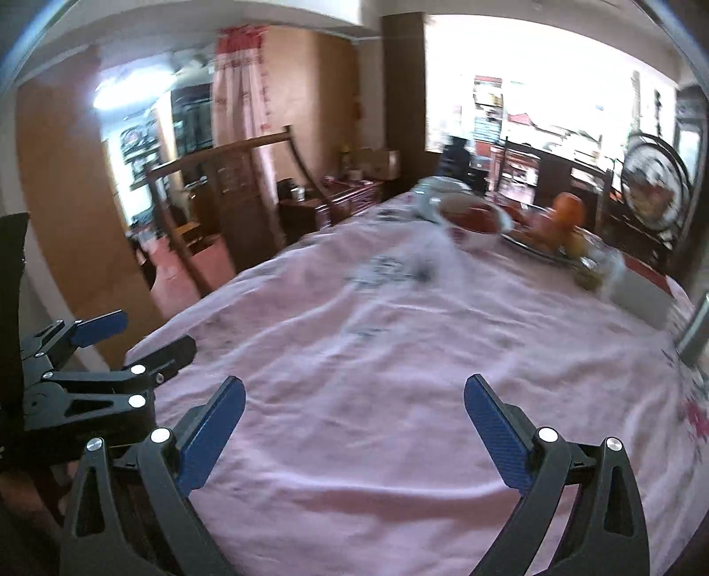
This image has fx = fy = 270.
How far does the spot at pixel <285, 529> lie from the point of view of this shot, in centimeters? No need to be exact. It's about 15 cm away.
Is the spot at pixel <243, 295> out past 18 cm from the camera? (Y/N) Y
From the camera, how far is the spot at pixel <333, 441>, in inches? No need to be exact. 8 in from the camera.
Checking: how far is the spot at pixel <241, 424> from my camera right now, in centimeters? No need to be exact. It's 22 cm away.
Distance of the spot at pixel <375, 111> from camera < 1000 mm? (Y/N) N
